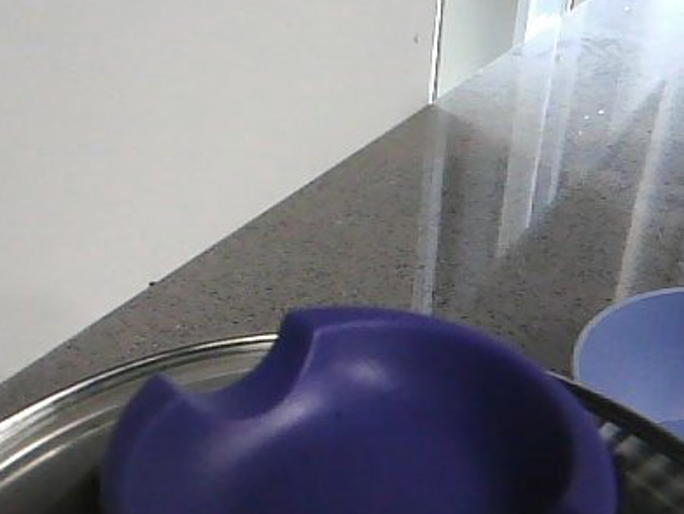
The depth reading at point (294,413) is 107 mm.
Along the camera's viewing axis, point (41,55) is 373 mm out.
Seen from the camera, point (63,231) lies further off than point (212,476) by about 315 mm.
